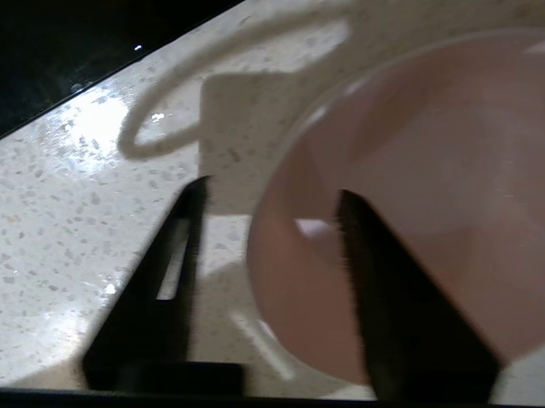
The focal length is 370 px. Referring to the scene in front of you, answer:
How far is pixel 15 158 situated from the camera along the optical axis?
0.14 meters

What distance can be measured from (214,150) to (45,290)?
11.2 cm

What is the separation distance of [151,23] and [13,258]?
0.411 ft

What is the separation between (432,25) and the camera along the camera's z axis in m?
0.14

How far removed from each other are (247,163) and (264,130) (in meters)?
0.02

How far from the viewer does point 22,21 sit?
0.403ft

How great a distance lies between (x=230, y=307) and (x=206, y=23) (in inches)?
5.25

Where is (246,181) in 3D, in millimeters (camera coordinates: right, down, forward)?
(-12, -10, 162)

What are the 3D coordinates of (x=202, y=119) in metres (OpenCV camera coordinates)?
(-0.029, -0.034, 0.147)

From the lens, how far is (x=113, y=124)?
0.467 feet

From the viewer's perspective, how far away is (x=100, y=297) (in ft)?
0.58

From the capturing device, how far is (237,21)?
0.13m

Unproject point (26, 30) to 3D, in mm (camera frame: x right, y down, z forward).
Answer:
(-88, -63, 124)

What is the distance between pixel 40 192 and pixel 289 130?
111 mm

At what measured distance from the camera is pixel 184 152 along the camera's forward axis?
0.15 m

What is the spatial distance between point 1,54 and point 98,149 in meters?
0.05

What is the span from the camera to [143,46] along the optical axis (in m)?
0.13

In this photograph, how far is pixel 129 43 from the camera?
131 mm
